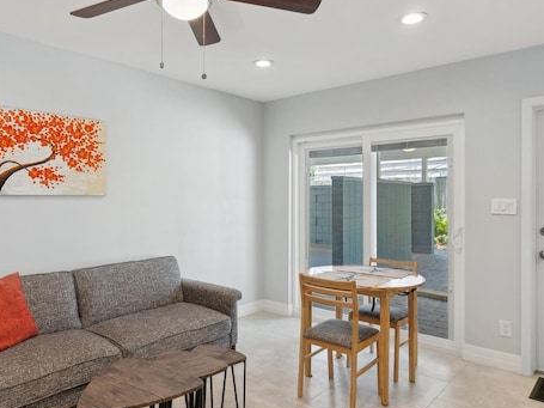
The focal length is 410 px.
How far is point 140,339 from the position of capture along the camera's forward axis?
271 cm

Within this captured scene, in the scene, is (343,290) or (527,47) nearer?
(343,290)

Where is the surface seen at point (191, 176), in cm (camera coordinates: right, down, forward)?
(-82, -28, 414)

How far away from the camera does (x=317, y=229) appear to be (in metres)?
4.81

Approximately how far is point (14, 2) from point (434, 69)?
328cm

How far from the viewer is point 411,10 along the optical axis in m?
2.56

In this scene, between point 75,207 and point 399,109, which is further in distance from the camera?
point 399,109

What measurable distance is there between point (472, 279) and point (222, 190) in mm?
2510

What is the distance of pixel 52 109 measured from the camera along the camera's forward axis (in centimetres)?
301

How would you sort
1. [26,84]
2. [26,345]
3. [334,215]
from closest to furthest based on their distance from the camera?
[26,345], [26,84], [334,215]

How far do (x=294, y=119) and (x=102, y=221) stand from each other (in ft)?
7.94

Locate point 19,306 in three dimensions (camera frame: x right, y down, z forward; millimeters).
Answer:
(-1577, 642, 2498)

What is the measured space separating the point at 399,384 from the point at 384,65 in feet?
8.45

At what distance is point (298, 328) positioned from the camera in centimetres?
433

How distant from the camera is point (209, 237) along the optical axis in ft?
14.3

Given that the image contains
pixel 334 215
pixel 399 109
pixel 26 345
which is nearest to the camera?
pixel 26 345

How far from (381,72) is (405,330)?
8.12 ft

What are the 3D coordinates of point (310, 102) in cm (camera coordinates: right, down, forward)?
(41, -112, 456)

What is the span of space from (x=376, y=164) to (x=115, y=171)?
2510 mm

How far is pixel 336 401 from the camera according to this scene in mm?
2814

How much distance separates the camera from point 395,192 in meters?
4.14

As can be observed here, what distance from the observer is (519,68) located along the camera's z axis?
3.32 metres

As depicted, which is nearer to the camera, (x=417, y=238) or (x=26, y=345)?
(x=26, y=345)
